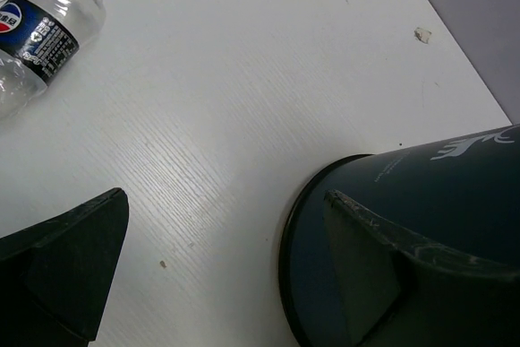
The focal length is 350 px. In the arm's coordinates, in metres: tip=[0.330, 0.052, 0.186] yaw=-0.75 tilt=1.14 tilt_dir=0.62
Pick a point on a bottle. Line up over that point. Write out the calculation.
Bottle: pixel (7, 65)
Going straight down, the gripper lands at: (150, 215)
Offset right in the image ≈ -0.111 m
Offset up in the image ≈ 0.095 m
Image right, in the arm's axes = (cos(yaw), sin(yaw)) = (cos(-0.75), sin(-0.75)) = (0.732, -0.682)
Image up, in the arm's axes = (-sin(yaw), cos(yaw)) = (0.682, 0.732)
Move = offset right × image right + offset up × image up = -0.111 × (0.732, -0.682) + 0.095 × (0.682, 0.732) = (-0.016, 0.145) m
Goal = tip + move = (0.330, 0.052) + (-0.016, 0.145) = (0.314, 0.197) m
Length of the move = √((-0.016)² + 0.145²) = 0.146 m
Lined up to begin with (within 0.02 m)? 0.146 ≥ 0.02, so no
